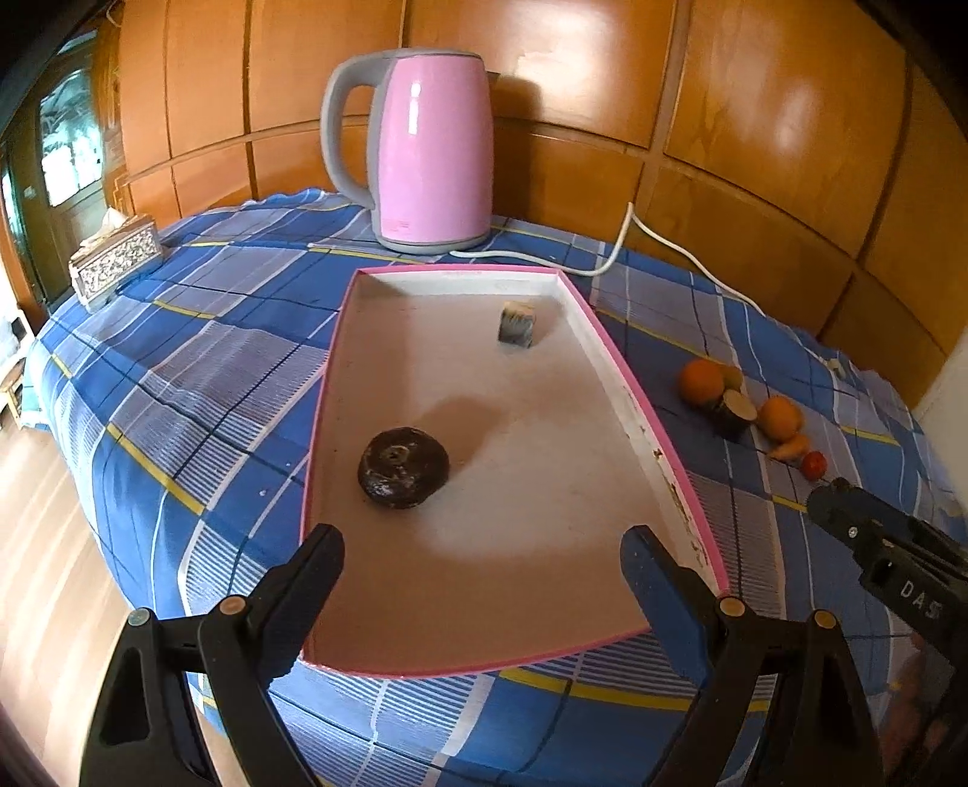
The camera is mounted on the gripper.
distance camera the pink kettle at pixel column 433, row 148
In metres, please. 0.296 m
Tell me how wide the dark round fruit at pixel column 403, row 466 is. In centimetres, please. 4.3 cm
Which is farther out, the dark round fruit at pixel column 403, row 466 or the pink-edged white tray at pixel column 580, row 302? the pink-edged white tray
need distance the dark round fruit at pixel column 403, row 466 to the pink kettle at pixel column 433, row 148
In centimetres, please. 31.9 cm
